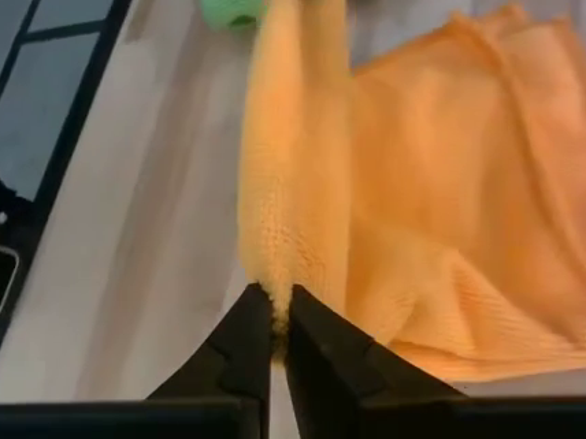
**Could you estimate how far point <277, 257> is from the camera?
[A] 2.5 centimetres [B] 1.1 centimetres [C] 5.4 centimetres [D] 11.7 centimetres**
[D]

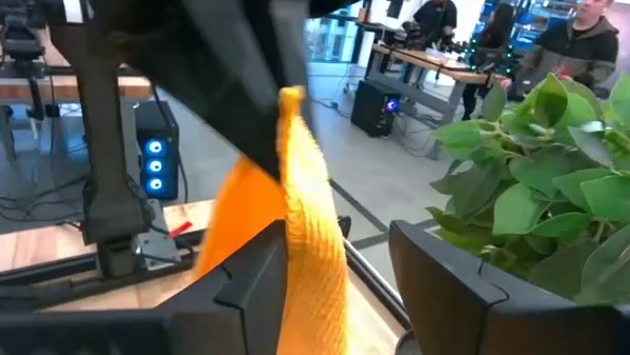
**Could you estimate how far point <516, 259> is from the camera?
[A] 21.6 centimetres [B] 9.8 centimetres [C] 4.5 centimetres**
[A]

